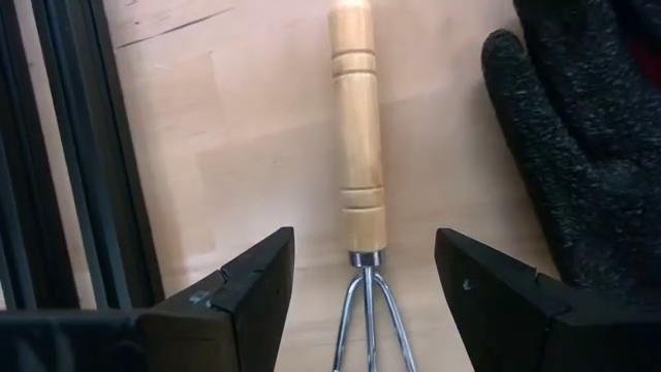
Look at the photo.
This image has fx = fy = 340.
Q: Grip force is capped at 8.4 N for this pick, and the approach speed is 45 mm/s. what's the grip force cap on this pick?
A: 8.4 N
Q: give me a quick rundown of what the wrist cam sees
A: A small hand rake with a light handle and shiny prongs lies in the middle, with its prongs pointing down between two black gripper fingers. A dark fuzzy glove-like item is on the right, and some long black bars run along the left edge.
Q: farther from camera: the black-and-red glove at x=589, y=155 or point x=108, y=137?
A: Point x=108, y=137.
Q: From where this photo was taken, how far away is the small rake at x=355, y=134?
A: 12.5cm.
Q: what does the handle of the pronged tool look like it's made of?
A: Light-coloured wood
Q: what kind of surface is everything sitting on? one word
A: Table
